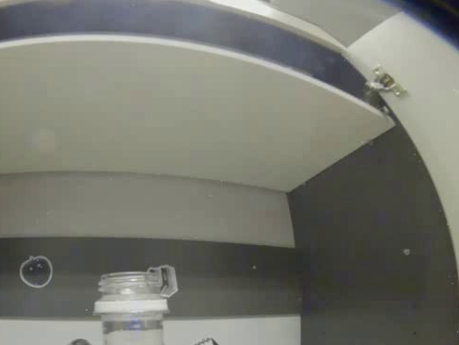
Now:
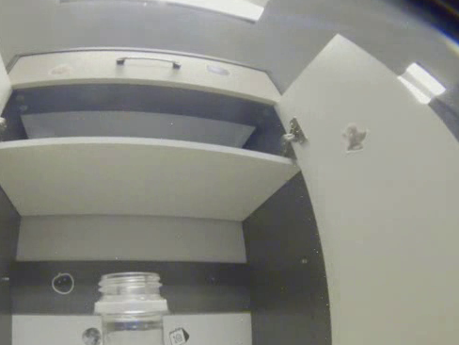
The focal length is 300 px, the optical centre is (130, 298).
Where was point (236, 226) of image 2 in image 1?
[281, 199]
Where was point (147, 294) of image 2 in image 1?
moved
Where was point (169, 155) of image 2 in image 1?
[212, 75]
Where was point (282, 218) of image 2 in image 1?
[352, 190]
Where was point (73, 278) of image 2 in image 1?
[52, 264]
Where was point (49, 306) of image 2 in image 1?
[17, 306]
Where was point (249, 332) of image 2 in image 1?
[297, 341]
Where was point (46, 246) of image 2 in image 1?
[13, 218]
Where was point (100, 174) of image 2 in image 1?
[98, 103]
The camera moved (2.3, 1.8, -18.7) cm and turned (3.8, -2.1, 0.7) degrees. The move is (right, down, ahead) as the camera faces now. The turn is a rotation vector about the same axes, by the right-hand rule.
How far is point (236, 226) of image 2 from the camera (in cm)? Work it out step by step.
Same point in image 1: (281, 199)
Lens distortion: too large to triangulate
Depth by eye ≈ 62.3 cm
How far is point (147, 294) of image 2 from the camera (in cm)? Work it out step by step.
Same point in image 1: it moved, so can't triangulate
Depth by eye ≈ 12.4 cm
